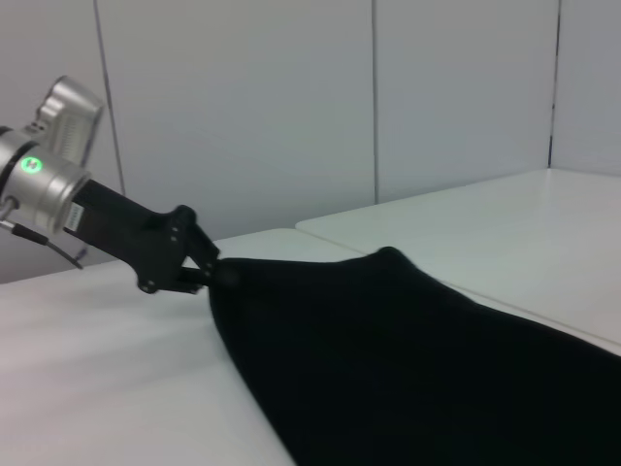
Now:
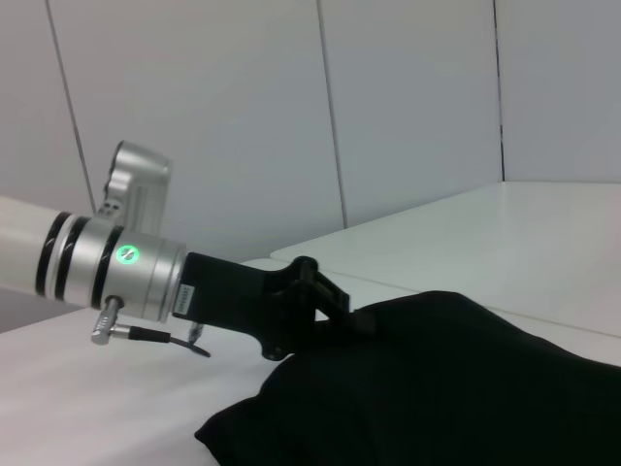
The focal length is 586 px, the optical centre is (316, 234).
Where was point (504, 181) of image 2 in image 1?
[549, 167]
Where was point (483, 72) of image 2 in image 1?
[540, 50]
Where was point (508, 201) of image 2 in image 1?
[552, 191]
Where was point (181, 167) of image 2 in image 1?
[211, 127]
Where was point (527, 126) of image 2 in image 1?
[581, 112]
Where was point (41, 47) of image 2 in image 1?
out of view
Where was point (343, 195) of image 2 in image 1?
[378, 170]
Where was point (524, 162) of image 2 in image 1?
[573, 151]
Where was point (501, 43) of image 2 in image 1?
[563, 20]
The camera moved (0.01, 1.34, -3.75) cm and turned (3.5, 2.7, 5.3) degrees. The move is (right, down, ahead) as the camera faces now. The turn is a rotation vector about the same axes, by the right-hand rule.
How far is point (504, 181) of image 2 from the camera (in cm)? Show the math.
Match in image 1: (549, 167)
Lens distortion: small
With the camera's turn undone = (549, 167) rotated by (-3.5, -2.7, -5.3) degrees = (511, 184)
Parallax in x = 511 - 504 = 7 px, too small to triangulate
Depth ≈ 120.8 cm
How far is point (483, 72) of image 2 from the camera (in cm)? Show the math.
Match in image 1: (540, 50)
Lens distortion: small
With the camera's turn undone = (540, 50) rotated by (-3.5, -2.7, -5.3) degrees = (490, 73)
Parallax in x = 490 - 483 = 7 px, too small to triangulate
Depth ≈ 111.9 cm
